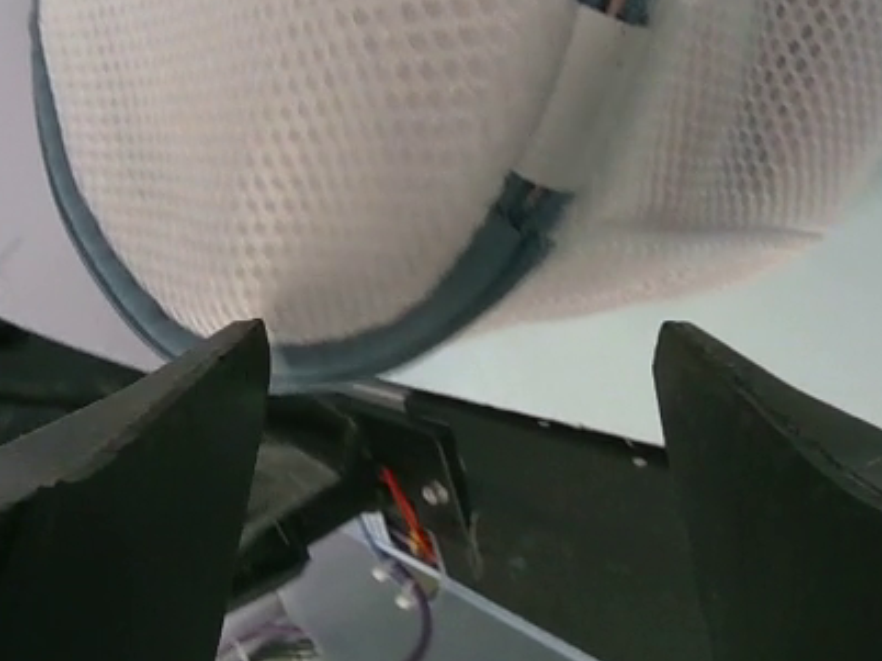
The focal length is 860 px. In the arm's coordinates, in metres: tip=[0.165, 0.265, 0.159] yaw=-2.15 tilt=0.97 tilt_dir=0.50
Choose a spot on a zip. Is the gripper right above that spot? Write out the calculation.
Zip: pixel (525, 209)
Going straight down, the gripper lands at: (461, 344)
Gap right in the picture ≈ 0.008 m
Gap up in the picture ≈ 0.027 m
Picture right, in the arm's axes = (cos(yaw), sin(yaw)) = (cos(-2.15), sin(-2.15)) = (-0.547, -0.837)
Picture up, in the arm's axes = (-sin(yaw), cos(yaw)) = (0.837, -0.547)
Move = gap right × picture right + gap up × picture up = 0.008 × (-0.547, -0.837) + 0.027 × (0.837, -0.547) = (0.018, -0.021) m
Goal = tip + move = (0.165, 0.265) + (0.018, -0.021) = (0.183, 0.244) m
Length of the move = √(0.018² + (-0.021)²) = 0.028 m
Lined up (within 0.02 m)? 0.028 ≥ 0.02, so no
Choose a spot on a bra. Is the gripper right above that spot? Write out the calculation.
Bra: pixel (328, 1)
Going straight down, the gripper lands at: (461, 344)
Gap right in the picture ≈ -0.024 m
Gap up in the picture ≈ 0.056 m
Picture right, in the arm's axes = (cos(yaw), sin(yaw)) = (cos(-2.15), sin(-2.15)) = (-0.547, -0.837)
Picture up, in the arm's axes = (-sin(yaw), cos(yaw)) = (0.837, -0.547)
Move = gap right × picture right + gap up × picture up = -0.024 × (-0.547, -0.837) + 0.056 × (0.837, -0.547) = (0.060, -0.011) m
Goal = tip + move = (0.165, 0.265) + (0.060, -0.011) = (0.225, 0.254) m
Length of the move = √(0.060² + (-0.011)²) = 0.061 m
Lined up (within 0.02 m)? 0.061 ≥ 0.02, so no
